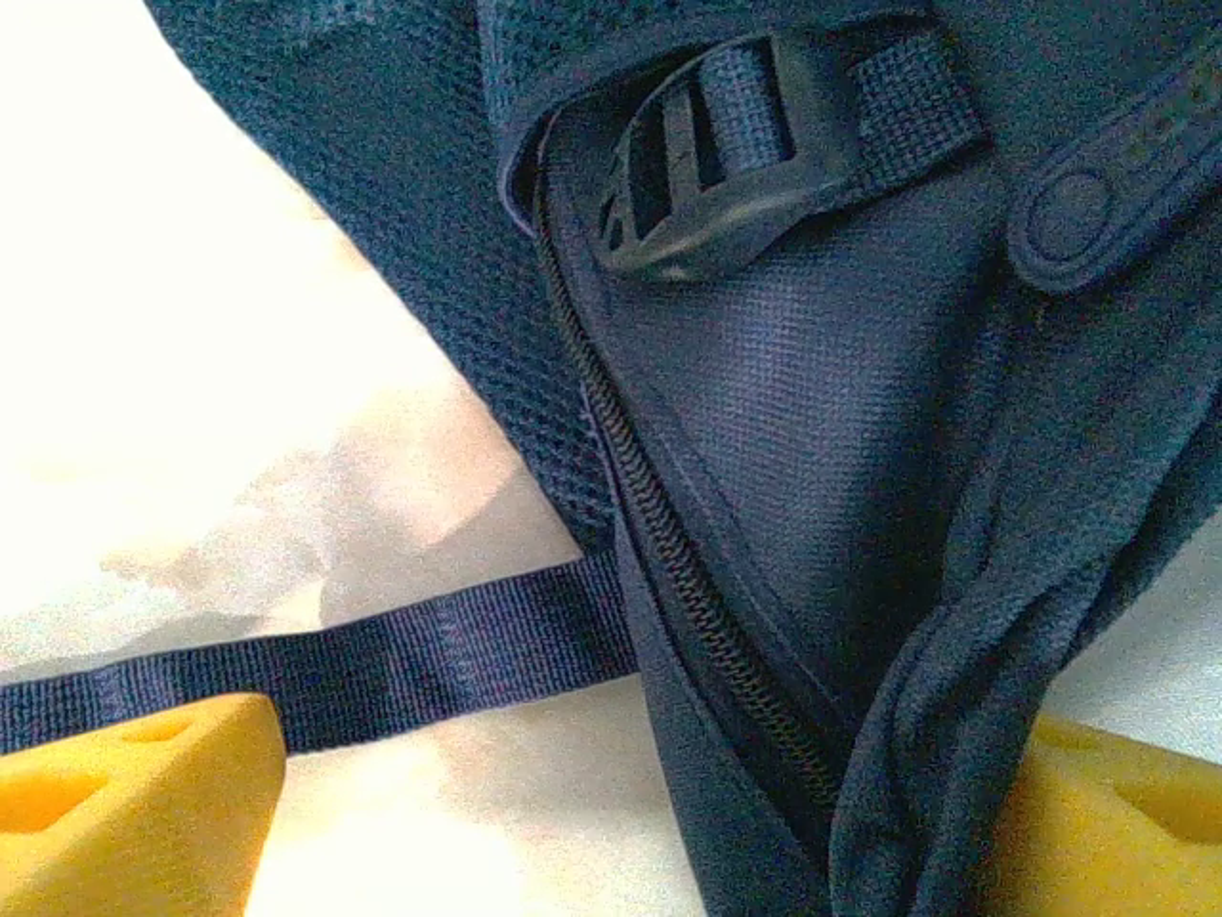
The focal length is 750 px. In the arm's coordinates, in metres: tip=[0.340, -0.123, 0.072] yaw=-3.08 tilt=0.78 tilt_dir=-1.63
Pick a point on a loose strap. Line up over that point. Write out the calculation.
Loose strap: at (382, 669)
Where the gripper would land: (567, 727)
Gap right in the image ≈ -0.037 m
Gap up in the image ≈ 0.010 m
Image right, in the arm's axes = (cos(yaw), sin(yaw)) = (cos(-3.08), sin(-3.08)) = (-0.998, -0.062)
Image up, in the arm's axes = (-sin(yaw), cos(yaw)) = (0.062, -0.998)
Move = gap right · image right + gap up · image up = -0.037 · (-0.998, -0.062) + 0.010 · (0.062, -0.998) = (0.038, -0.008) m
New position = tip + move = (0.340, -0.123) + (0.038, -0.008) = (0.378, -0.131) m
Distance to move = √(0.038² + (-0.008)²) = 0.039 m
Already lined up (within 0.02 m)? 0.039 ≥ 0.02, so no
